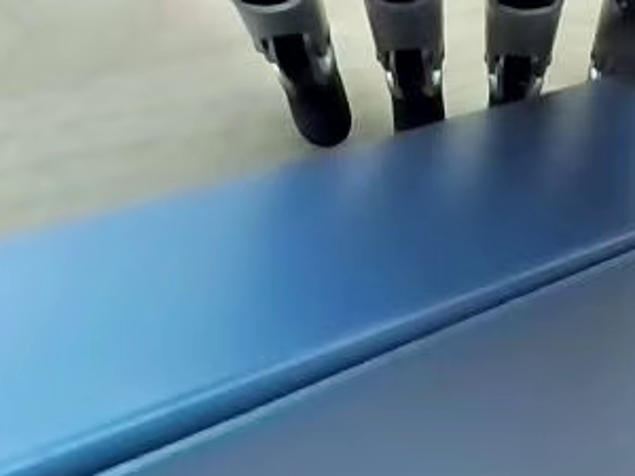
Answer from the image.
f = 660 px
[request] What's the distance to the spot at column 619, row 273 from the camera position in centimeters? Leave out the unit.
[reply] 9.6
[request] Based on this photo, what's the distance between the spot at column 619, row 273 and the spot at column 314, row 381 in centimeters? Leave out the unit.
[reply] 5.1
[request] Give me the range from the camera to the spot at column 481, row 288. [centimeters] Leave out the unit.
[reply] 8.7
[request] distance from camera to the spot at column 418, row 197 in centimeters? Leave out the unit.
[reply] 10.4
